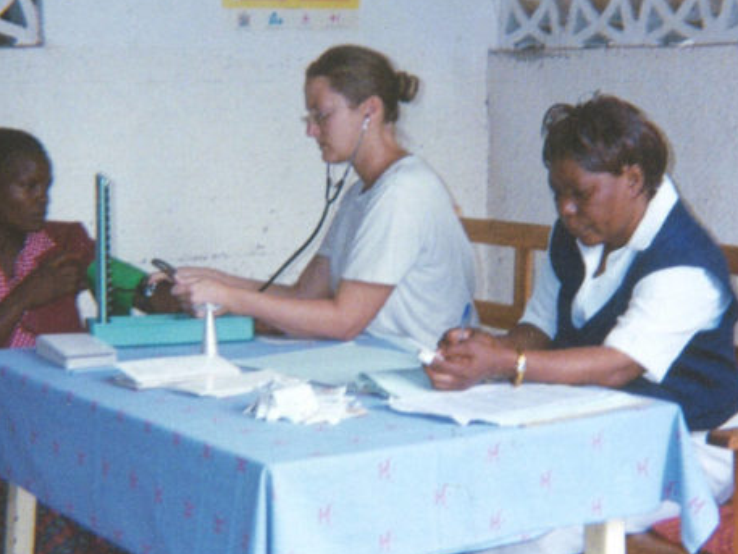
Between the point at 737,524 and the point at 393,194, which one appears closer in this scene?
the point at 737,524

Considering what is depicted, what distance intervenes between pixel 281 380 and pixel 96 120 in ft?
6.03

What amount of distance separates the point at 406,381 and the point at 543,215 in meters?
2.27

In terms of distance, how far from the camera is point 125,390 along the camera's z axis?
7.96 feet

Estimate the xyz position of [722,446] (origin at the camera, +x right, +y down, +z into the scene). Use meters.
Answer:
(0.59, 0.28, 2.41)

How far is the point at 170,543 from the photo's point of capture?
2108 mm

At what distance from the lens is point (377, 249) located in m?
3.06

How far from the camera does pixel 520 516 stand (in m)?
2.13

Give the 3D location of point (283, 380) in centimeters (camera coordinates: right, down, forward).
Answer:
(-14, 17, 238)

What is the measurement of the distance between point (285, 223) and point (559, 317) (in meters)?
1.63

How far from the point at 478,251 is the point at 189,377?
253 centimetres

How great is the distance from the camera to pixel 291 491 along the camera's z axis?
1887 millimetres

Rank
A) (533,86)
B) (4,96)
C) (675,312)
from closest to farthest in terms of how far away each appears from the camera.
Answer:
(675,312), (4,96), (533,86)

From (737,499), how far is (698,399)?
8.7 inches

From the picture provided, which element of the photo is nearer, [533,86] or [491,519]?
[491,519]

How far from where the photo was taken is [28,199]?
331 cm

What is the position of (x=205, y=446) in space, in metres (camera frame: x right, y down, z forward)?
(-0.23, 0.24, 2.01)

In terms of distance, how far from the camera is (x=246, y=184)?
4.28 metres

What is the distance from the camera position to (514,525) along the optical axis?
2123 millimetres

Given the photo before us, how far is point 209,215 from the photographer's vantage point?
4.23 m

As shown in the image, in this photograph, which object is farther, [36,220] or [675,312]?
[36,220]

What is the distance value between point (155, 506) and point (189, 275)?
0.89 metres

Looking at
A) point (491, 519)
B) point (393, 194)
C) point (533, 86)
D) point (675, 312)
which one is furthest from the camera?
point (533, 86)
